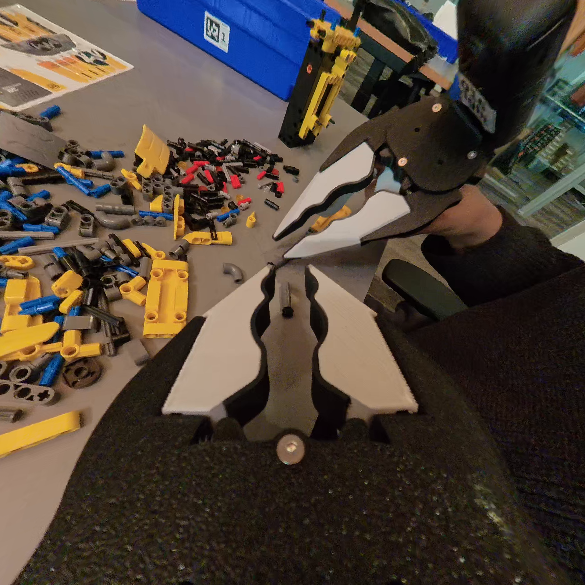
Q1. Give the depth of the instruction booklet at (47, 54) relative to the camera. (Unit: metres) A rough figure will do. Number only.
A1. 0.25

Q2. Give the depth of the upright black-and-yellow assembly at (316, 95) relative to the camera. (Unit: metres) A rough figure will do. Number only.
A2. 0.29

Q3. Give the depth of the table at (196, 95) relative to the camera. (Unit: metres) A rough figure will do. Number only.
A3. 0.32

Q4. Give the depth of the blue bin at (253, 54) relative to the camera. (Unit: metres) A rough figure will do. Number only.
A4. 0.38

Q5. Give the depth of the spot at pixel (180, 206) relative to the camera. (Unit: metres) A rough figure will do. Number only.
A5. 0.20

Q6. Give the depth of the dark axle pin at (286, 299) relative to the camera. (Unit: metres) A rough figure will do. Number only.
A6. 0.20

